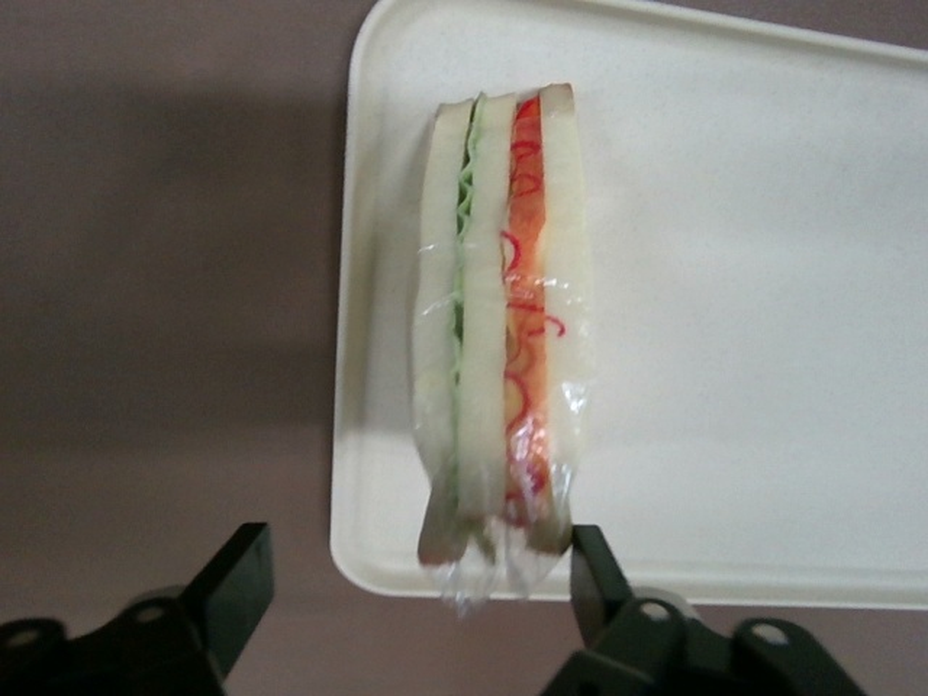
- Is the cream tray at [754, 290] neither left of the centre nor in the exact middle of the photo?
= yes
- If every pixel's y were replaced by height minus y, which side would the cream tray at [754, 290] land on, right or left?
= right
